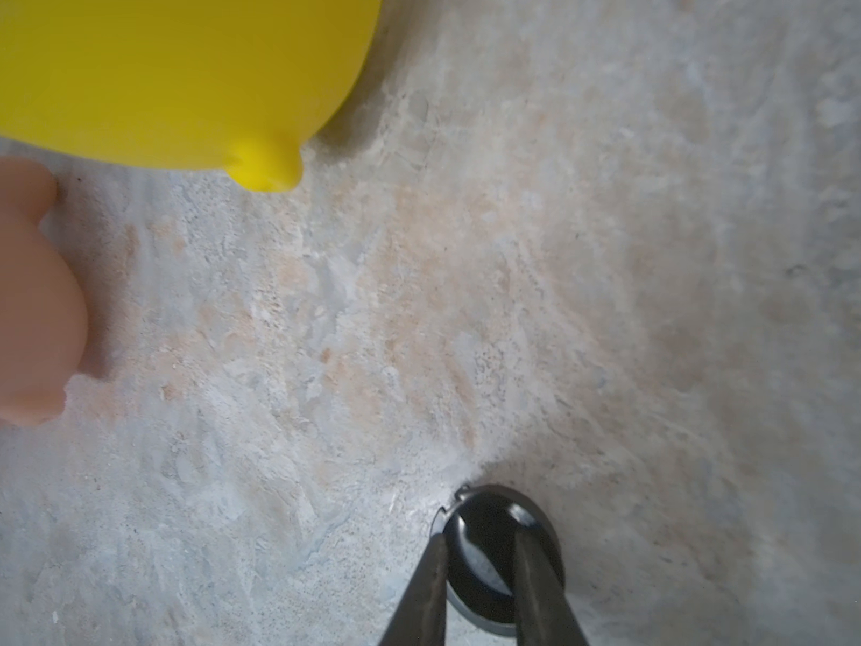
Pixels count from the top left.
> how much sideways and how much vertical for the gripper to target the loose plug at (494, 507)
Answer in millimetres.
3 millimeters to the right; 10 millimeters up.
